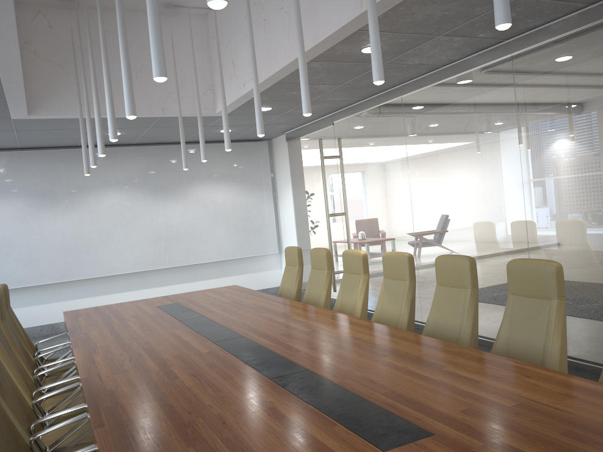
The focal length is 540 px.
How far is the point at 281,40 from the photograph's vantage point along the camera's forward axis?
5.99m

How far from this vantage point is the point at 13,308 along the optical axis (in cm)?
997

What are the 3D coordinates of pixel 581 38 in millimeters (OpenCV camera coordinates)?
(2649, -1777, 5109)

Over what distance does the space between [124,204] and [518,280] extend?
8.48 meters

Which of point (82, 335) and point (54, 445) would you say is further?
point (82, 335)

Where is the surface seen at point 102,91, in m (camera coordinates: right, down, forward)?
(-2.81, -1.89, 7.65)

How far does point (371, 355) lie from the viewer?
3.60m

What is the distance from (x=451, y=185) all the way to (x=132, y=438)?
5352 mm

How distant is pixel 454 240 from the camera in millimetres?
6982

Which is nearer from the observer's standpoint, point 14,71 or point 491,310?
point 14,71

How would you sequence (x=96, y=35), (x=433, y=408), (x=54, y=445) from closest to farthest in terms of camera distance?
(x=433, y=408) < (x=54, y=445) < (x=96, y=35)

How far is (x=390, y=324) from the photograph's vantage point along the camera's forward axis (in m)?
5.11

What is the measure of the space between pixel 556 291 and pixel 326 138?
6634 millimetres

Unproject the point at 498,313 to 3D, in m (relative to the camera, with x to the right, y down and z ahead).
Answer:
(2.33, 1.04, 6.43)

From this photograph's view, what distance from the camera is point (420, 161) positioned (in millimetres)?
7439

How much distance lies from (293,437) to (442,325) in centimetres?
238

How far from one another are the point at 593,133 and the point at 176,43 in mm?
5820

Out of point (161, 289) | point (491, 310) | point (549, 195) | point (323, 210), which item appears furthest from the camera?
point (161, 289)

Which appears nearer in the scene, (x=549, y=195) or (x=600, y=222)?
(x=600, y=222)

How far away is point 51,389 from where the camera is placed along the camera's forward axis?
16.7 ft

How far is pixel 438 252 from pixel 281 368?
170 inches

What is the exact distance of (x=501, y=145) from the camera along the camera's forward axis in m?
6.12

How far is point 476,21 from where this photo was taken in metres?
5.10
